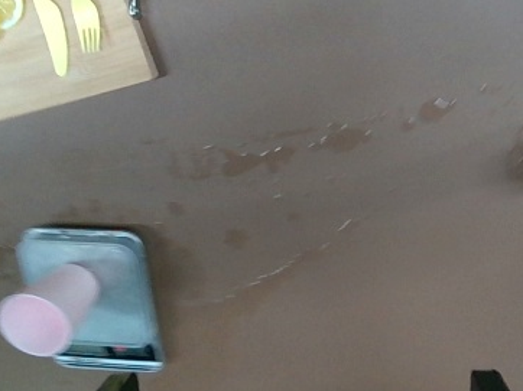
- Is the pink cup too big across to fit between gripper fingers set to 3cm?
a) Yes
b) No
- a) Yes
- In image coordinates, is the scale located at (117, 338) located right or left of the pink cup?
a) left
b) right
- b) right
